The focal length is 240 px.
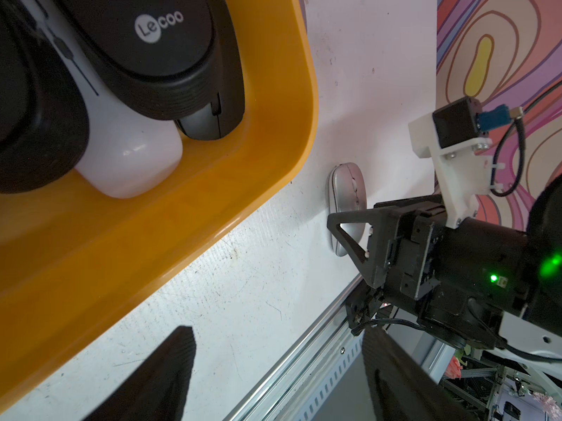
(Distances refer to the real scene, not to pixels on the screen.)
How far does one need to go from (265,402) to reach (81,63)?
12.65 inches

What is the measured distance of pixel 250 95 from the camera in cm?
18.3

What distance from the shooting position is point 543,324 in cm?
16.4

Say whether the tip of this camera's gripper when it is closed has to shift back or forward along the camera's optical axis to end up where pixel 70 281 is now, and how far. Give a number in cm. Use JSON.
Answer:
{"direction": "forward", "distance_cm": 2.8}

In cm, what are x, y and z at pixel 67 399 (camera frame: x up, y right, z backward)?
(-11.3, -13.6, -14.9)

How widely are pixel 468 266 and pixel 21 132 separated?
272 mm

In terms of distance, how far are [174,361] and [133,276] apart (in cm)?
5.0

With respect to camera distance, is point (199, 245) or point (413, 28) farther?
point (413, 28)

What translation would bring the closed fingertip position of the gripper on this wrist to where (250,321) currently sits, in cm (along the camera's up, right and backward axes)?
(-5.5, -2.9, -14.1)

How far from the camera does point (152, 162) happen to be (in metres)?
0.137

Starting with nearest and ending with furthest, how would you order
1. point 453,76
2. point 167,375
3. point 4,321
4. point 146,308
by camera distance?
1. point 167,375
2. point 4,321
3. point 146,308
4. point 453,76

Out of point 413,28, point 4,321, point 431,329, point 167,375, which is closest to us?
point 167,375

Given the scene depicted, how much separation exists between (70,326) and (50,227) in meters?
0.061

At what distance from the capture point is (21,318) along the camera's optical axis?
109 millimetres

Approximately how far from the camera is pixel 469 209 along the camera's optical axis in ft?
0.693

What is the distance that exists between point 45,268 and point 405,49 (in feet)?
1.472

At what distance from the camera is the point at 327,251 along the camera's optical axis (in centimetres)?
29.8

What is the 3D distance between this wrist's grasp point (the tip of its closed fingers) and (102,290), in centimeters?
8.7

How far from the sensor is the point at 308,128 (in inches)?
6.19

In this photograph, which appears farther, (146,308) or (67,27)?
(146,308)

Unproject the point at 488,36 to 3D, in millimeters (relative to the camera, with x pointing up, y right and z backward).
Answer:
(281, 357, -409)

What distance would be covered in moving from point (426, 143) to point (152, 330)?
264mm

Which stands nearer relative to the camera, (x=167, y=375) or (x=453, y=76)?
(x=167, y=375)

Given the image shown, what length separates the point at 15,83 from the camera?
7.7cm

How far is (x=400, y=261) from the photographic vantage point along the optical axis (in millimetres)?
207

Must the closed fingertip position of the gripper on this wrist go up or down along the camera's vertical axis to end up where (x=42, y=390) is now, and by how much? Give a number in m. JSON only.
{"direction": "down", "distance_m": 0.052}

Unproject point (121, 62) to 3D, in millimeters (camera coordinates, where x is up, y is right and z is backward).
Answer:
(56, -64, -93)
